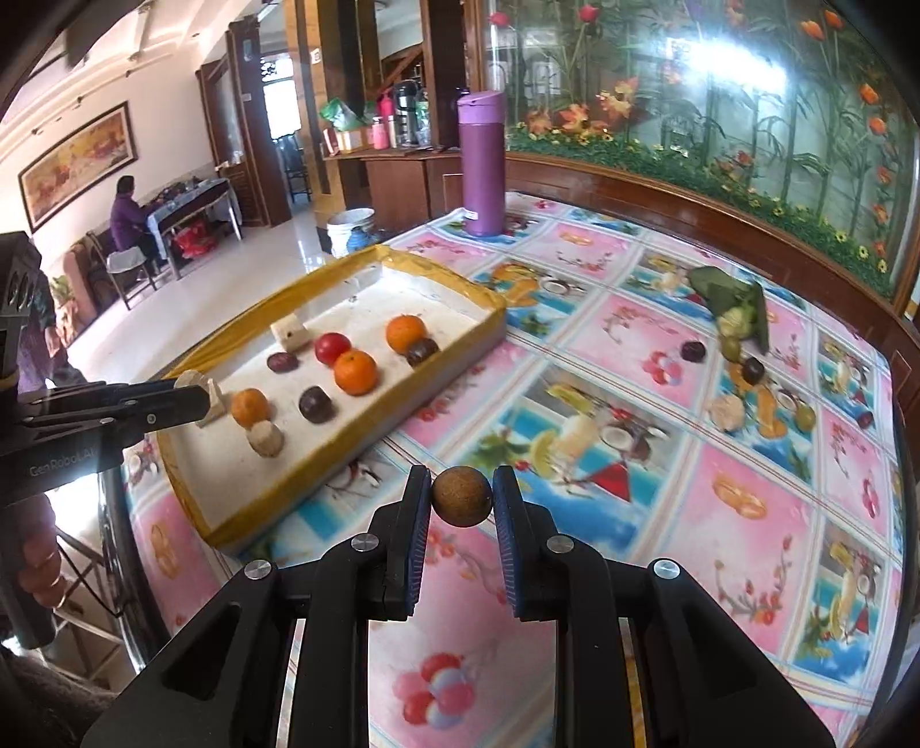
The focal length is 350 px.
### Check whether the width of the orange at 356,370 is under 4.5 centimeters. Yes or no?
yes

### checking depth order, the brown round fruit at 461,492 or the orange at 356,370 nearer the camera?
It looks like the brown round fruit is nearer.

